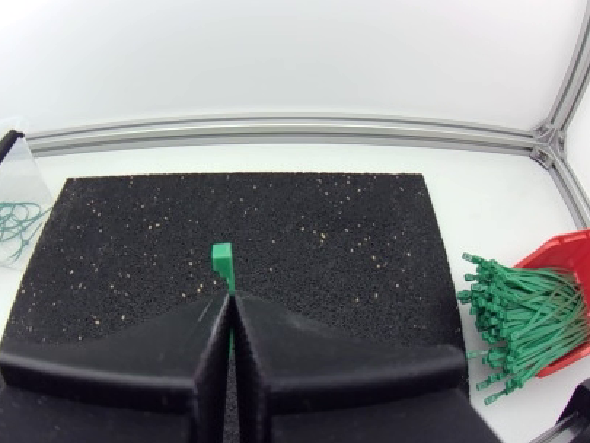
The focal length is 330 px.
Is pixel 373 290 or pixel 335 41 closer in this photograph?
pixel 373 290

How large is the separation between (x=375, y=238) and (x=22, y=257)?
52.8cm

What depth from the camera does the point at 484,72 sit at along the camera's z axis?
0.486m

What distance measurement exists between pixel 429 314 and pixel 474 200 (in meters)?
0.235

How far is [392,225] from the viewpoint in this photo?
0.446 metres

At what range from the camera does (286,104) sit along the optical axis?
1.795 ft

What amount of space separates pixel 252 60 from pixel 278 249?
300 mm

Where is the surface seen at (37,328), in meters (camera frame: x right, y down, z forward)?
(-0.327, 0.147, 0.319)

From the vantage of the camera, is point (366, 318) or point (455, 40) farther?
point (455, 40)

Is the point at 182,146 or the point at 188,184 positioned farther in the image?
the point at 182,146

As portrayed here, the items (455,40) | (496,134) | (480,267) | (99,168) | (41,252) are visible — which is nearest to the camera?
(480,267)

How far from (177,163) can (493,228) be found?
0.529 meters

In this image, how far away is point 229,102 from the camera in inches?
21.22

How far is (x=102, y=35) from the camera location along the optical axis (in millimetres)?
404

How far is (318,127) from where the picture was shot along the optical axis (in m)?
0.536

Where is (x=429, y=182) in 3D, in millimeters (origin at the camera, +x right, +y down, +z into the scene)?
(223, -61, 514)

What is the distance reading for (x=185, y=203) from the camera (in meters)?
0.455

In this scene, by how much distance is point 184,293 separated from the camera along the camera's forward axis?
0.373m

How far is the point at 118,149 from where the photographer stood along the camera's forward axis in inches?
21.24

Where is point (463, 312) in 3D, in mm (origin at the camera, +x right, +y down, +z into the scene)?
(221, 115, 377)

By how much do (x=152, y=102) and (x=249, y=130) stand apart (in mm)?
187

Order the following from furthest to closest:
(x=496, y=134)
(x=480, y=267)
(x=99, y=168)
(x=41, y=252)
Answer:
(x=496, y=134)
(x=99, y=168)
(x=41, y=252)
(x=480, y=267)
